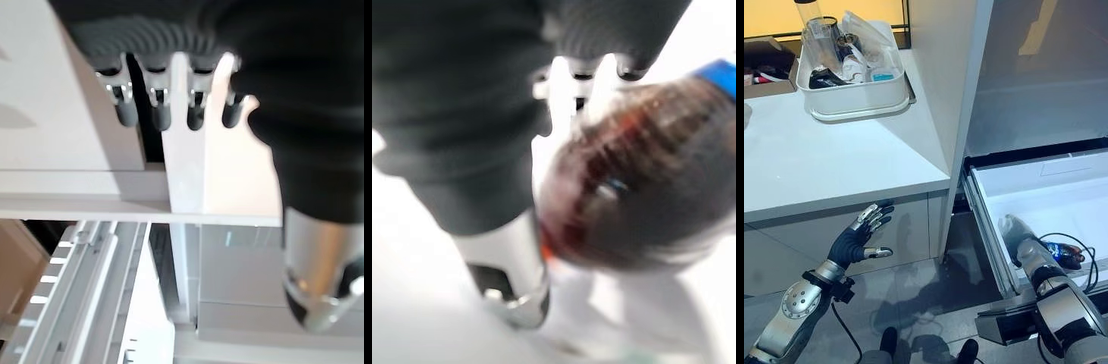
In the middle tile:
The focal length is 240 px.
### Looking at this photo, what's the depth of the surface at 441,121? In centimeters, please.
4.8 cm

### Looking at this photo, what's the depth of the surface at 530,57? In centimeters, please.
5.5 cm

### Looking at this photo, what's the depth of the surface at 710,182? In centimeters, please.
8.7 cm

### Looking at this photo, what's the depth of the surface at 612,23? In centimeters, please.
8.2 cm

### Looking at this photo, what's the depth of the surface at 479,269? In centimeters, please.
7.8 cm

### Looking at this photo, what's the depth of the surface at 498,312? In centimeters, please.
8.3 cm

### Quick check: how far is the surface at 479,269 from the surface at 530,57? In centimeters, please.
6.4 cm

